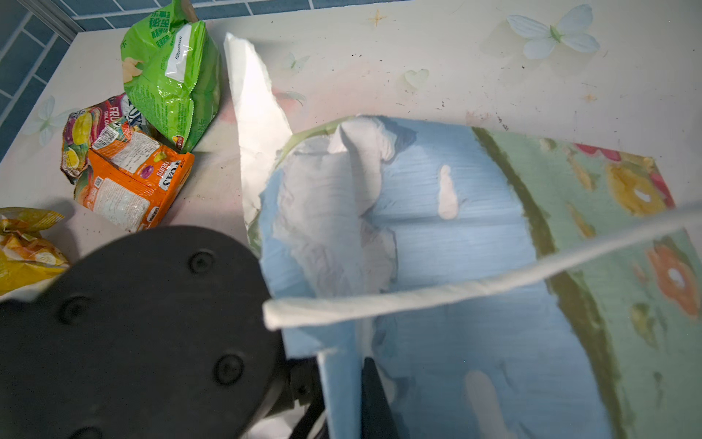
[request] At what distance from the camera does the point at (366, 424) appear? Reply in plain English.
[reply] Approximately 0.066 meters.
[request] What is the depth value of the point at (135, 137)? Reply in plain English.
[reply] It's 0.335 meters away.
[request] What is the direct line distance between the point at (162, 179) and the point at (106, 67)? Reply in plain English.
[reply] It's about 0.370 meters.
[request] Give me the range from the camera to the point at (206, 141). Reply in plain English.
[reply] About 0.375 meters.
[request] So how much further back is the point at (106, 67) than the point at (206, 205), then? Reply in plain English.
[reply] by 0.144 meters
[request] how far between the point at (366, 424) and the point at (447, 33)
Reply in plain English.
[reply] Somewhere around 0.458 meters.
